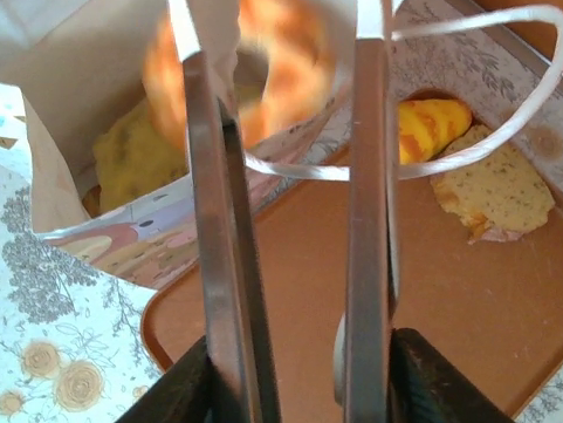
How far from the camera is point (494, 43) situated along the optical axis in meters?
0.496

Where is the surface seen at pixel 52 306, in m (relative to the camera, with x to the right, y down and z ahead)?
(-0.200, 0.082, 0.404)

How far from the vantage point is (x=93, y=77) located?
0.274m

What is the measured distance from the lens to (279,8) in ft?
0.819

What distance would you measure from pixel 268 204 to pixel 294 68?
0.642 feet

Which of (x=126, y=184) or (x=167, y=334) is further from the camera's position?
(x=167, y=334)

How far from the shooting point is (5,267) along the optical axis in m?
0.414

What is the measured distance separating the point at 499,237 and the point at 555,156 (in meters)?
0.120

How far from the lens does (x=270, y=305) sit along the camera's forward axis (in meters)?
0.401

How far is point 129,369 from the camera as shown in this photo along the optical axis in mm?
388

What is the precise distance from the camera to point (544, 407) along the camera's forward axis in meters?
0.379

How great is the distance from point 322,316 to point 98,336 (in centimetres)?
19.2

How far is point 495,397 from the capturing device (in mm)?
378

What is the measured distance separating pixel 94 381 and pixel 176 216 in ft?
0.818

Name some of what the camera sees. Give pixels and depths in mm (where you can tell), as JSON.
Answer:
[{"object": "paper bag", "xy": [63, 67], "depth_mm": 251}, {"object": "blurred glazed ring", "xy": [239, 60]}]

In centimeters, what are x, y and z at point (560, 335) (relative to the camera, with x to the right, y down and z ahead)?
(24.6, 11.0, 39.3)

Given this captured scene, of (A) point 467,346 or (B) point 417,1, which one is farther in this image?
(B) point 417,1

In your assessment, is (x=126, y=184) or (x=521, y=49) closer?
(x=126, y=184)
